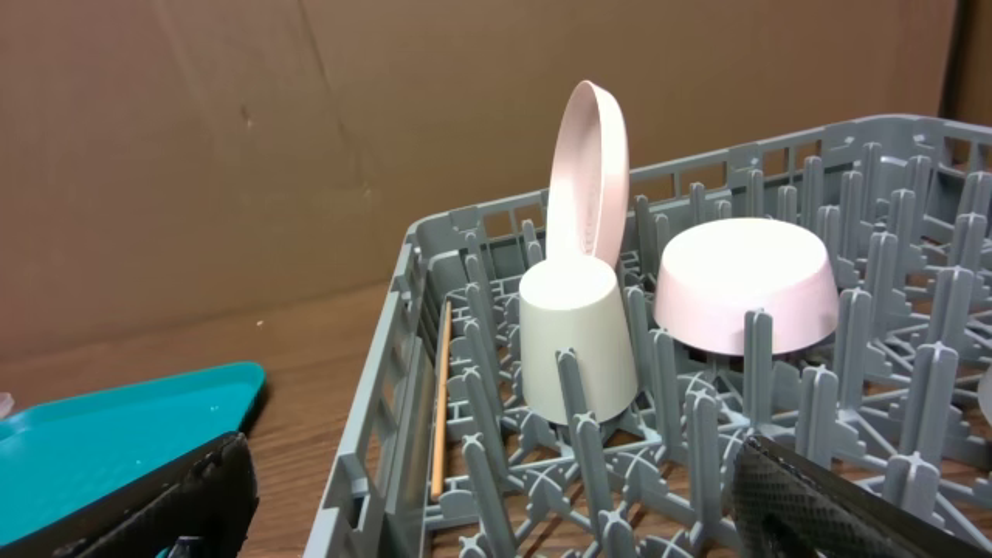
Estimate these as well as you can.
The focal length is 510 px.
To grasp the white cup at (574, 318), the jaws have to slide right.
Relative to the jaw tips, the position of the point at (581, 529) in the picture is lower.
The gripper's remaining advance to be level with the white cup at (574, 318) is 6.6in.
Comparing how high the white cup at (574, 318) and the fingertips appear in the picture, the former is higher.
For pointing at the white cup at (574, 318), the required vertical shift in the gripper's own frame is down.
